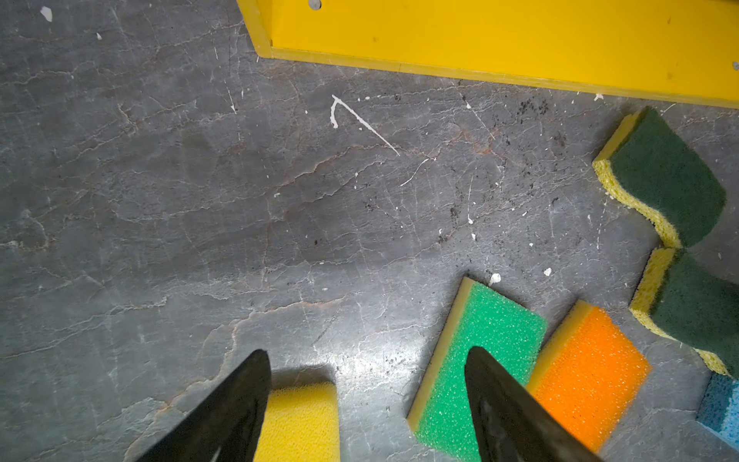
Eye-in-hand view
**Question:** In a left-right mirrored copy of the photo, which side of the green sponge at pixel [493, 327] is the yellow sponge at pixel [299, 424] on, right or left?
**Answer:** right

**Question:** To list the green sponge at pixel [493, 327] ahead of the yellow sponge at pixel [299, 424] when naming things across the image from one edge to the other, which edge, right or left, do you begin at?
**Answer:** right

